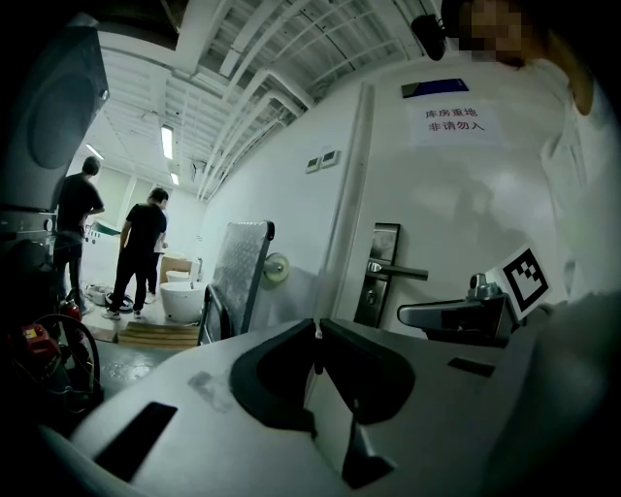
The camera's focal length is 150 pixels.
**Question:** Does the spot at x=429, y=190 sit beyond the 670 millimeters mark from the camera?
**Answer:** no

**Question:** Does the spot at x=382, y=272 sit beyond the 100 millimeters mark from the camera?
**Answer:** yes

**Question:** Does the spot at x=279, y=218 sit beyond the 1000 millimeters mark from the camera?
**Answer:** no

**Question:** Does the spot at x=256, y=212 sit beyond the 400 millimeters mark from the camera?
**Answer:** yes

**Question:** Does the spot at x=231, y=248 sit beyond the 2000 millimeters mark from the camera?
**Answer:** no

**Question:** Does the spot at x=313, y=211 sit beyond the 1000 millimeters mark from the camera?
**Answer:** no

